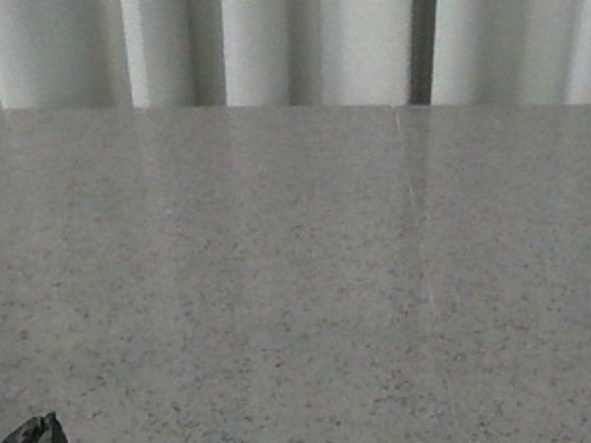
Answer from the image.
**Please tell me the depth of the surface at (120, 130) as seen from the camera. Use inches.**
25.2 in

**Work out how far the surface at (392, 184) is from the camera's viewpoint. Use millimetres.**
543 mm

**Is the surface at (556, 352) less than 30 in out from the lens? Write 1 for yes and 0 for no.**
1

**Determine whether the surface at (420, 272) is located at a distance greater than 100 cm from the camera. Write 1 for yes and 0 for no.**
0

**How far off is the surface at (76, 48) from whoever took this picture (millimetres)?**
712 mm

